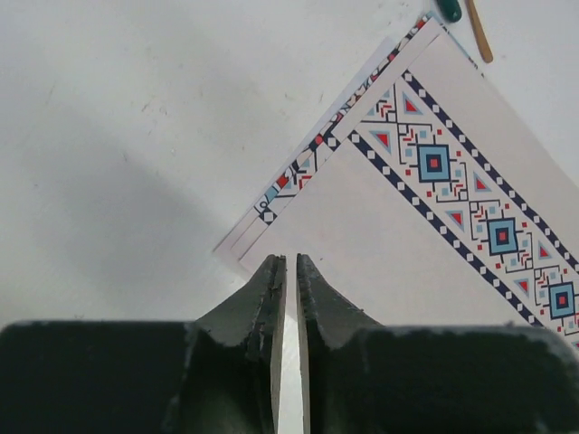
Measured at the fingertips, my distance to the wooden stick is 13 in.
